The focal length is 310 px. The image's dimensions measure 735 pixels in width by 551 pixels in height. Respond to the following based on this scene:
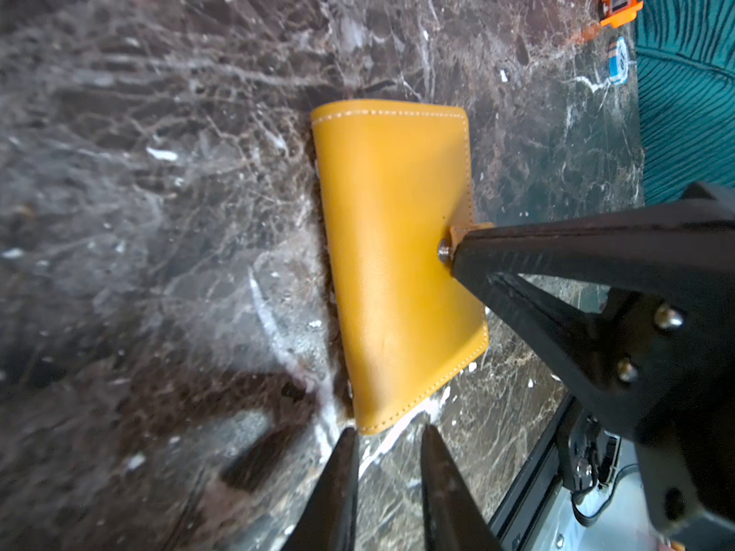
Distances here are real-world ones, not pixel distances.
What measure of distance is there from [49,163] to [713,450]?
0.175 meters

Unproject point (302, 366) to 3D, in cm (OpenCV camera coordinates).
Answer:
(-2.2, 2.9, 10.8)

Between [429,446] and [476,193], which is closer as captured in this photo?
[429,446]

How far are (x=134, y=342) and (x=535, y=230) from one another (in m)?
0.123

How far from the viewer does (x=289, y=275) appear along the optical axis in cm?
10.4

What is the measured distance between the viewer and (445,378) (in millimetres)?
132

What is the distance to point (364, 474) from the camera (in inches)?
4.98

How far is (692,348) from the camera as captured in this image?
0.077m

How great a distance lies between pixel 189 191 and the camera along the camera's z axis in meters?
0.086

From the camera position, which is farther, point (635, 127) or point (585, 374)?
point (635, 127)

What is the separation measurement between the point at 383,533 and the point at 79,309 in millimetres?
133

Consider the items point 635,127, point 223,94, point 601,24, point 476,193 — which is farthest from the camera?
point 635,127

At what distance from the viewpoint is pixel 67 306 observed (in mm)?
74

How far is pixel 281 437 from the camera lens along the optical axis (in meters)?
0.106

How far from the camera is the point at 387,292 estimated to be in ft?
0.356

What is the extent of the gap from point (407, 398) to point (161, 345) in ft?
0.267

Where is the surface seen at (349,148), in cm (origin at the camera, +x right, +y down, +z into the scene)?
(-0.5, -3.8, 9.7)

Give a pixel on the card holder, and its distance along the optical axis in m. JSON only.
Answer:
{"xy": [398, 248], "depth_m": 0.110}
